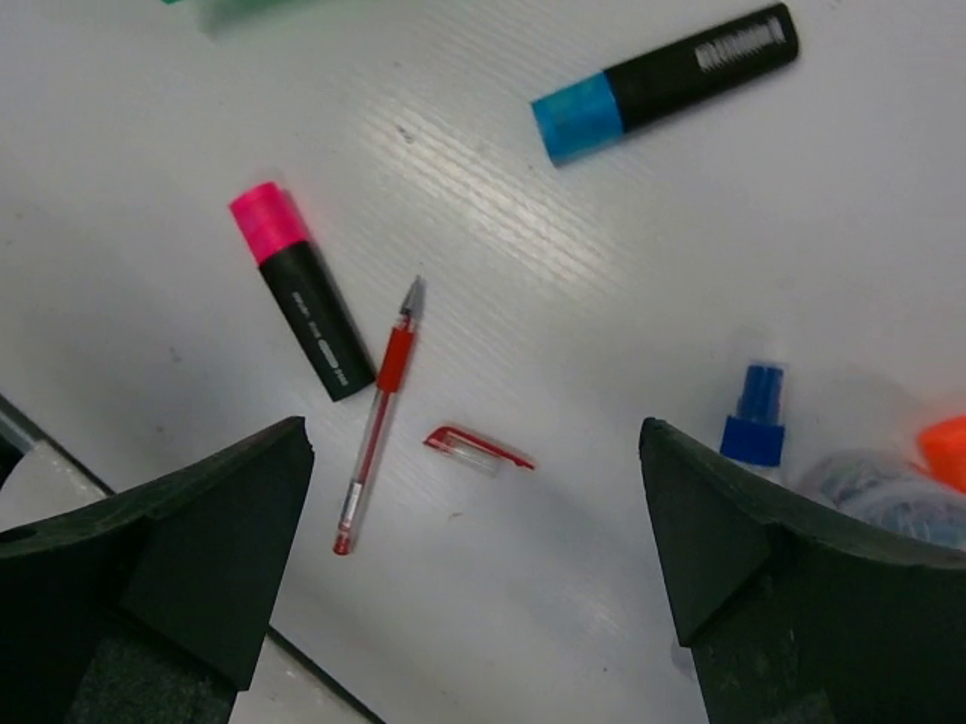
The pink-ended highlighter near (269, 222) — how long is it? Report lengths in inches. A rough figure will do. 4 in
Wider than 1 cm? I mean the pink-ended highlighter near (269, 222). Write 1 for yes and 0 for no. 1
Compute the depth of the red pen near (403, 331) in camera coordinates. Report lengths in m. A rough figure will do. 0.27 m
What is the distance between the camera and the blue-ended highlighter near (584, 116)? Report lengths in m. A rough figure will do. 0.24 m
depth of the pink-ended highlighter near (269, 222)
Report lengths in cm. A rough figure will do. 27 cm
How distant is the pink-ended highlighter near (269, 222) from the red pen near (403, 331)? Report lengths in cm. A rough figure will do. 8 cm
